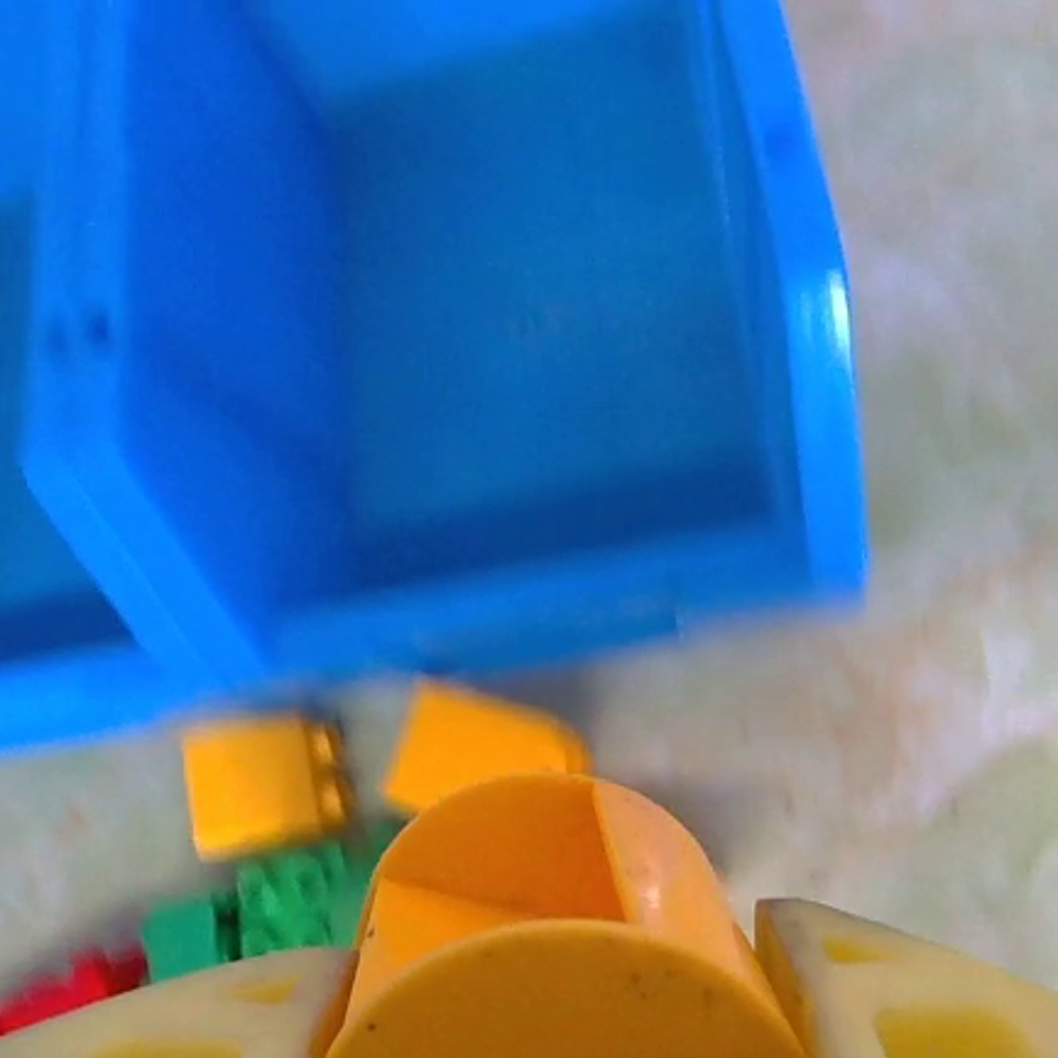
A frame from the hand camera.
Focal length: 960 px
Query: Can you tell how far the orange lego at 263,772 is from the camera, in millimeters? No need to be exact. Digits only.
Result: 258
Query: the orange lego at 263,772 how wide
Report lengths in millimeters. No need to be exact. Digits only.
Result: 42
